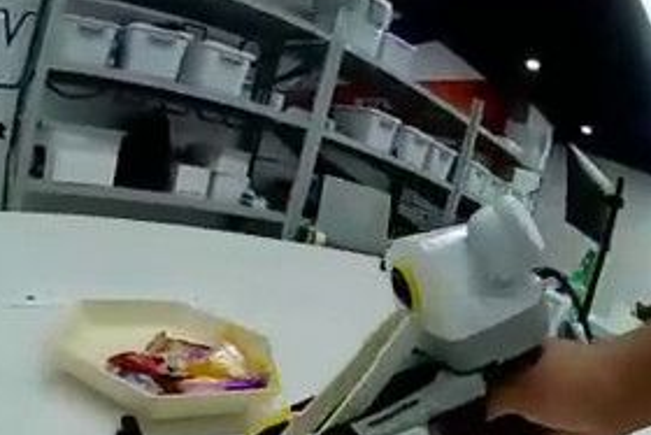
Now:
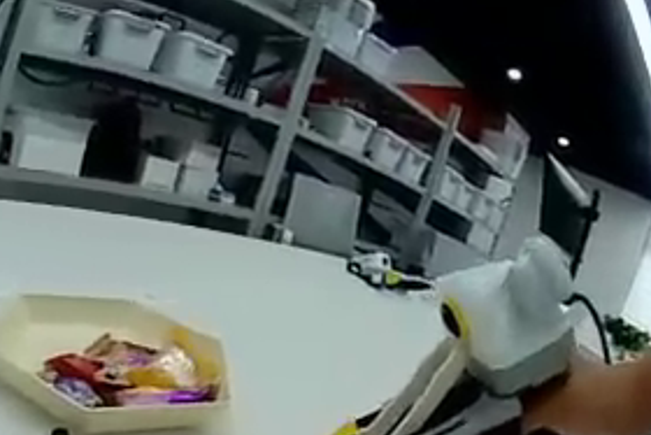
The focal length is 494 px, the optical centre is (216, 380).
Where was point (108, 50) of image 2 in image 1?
[133, 62]
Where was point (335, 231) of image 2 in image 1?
[367, 231]
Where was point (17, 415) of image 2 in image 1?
[87, 405]
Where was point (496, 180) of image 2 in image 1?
[522, 172]
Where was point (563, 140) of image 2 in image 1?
[586, 129]
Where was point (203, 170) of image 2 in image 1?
[234, 176]
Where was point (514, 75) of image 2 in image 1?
[533, 66]
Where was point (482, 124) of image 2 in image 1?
[505, 117]
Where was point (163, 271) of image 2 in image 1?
[206, 275]
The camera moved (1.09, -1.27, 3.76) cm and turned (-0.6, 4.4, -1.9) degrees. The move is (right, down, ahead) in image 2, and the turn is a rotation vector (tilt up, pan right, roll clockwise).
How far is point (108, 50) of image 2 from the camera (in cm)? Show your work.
Match in image 1: (133, 62)
Lens distortion: too large to triangulate
Depth by eye ≈ 178.3 cm
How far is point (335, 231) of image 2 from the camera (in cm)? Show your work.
Match in image 1: (367, 231)
Lens distortion: too large to triangulate
Depth by eye ≈ 270.2 cm
